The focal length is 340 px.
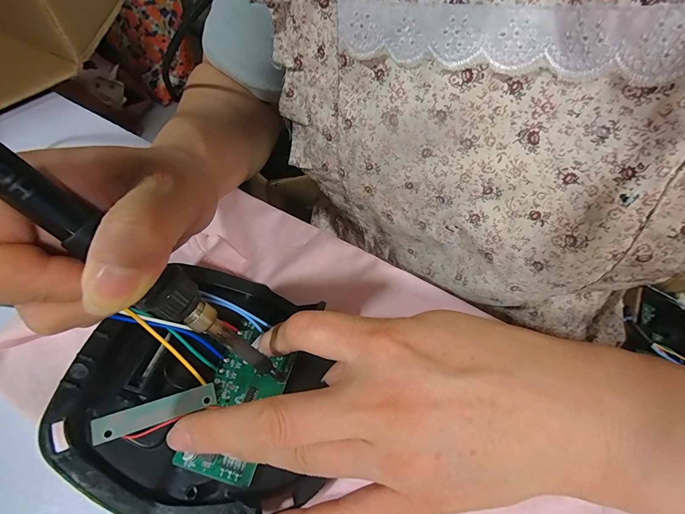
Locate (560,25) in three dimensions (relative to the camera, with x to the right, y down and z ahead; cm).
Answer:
(9.1, -9.7, 14.0)

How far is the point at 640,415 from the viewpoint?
0.380 ft

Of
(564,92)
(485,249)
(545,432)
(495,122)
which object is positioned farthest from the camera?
(485,249)

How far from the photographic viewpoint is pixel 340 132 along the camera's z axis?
21.8cm

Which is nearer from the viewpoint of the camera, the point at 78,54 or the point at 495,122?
the point at 495,122

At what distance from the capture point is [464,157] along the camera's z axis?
0.618ft

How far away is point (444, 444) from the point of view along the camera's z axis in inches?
4.80

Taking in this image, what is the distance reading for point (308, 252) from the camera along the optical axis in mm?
246

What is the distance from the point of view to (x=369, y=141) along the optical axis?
0.20m

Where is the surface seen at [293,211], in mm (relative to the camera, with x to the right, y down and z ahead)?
(-102, -95, 699)

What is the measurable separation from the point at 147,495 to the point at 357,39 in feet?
0.82

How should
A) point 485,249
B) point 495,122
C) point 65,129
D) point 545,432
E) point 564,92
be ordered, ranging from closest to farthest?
1. point 545,432
2. point 564,92
3. point 495,122
4. point 485,249
5. point 65,129

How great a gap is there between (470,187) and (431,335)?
99 millimetres

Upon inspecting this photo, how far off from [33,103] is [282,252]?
36.6cm

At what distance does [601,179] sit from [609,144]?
0.051 feet

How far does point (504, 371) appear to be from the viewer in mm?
129

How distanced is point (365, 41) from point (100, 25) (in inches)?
17.10

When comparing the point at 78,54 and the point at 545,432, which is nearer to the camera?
the point at 545,432

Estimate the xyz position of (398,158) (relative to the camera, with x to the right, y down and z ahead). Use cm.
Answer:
(3.4, -6.0, 20.4)

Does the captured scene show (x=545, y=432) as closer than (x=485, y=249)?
Yes

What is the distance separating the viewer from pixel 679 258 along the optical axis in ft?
0.53

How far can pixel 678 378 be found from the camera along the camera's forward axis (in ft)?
0.40
